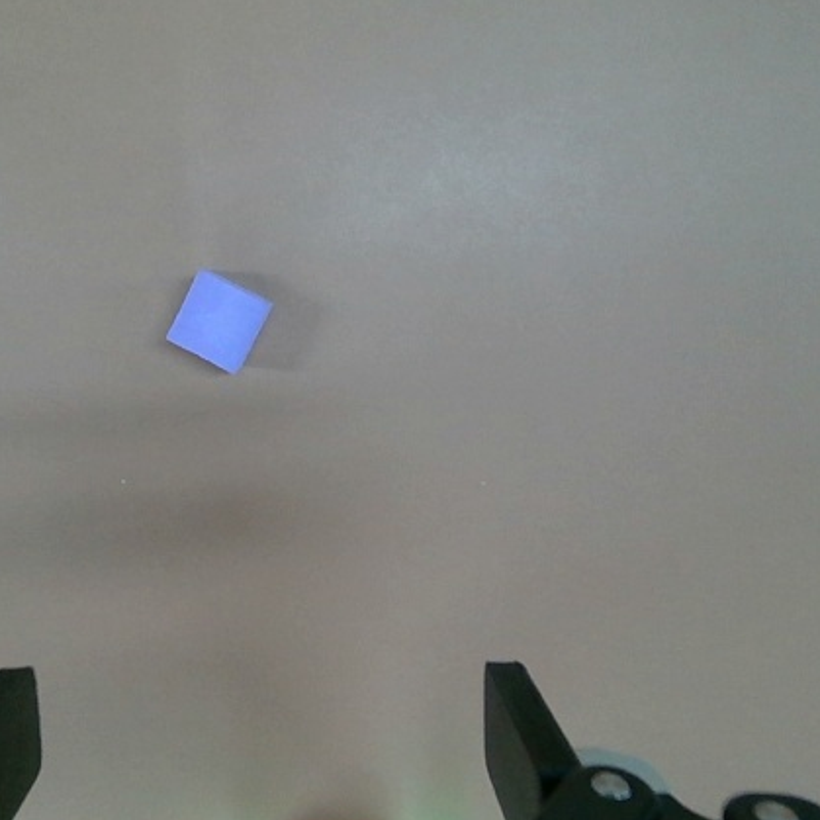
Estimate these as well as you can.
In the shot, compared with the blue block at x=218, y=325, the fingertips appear lower.
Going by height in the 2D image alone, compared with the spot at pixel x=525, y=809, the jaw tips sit higher.
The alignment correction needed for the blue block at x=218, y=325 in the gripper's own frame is 5.6 centimetres left and 6.9 centimetres up.
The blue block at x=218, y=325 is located 43.1 centimetres from the end effector's fingertips.
